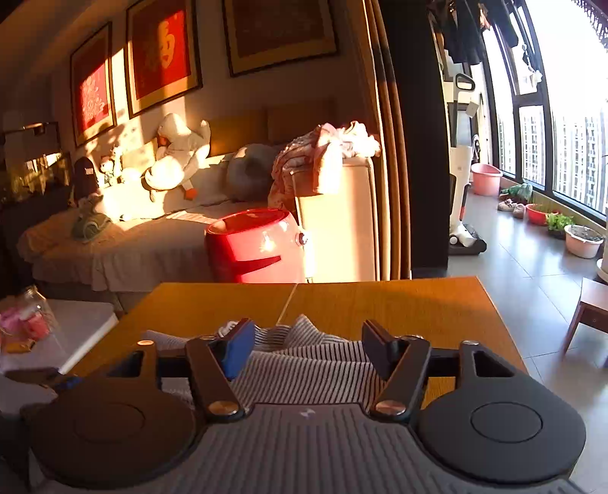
In camera coordinates, pixel [232, 222] has a depth of 749 millimeters.
The segment joining pixel [459, 338] and the garment at pixel [304, 372] has a length of 169 millimeters.
Taking depth into account, pixel [111, 234] and pixel [106, 276] are 345 millimeters apart.
The camera sees the garment at pixel [304, 372] at a depth of 210 millimeters.
The distance from the camera to pixel [161, 228] exceeds that to pixel [459, 338] by 950 millimeters.
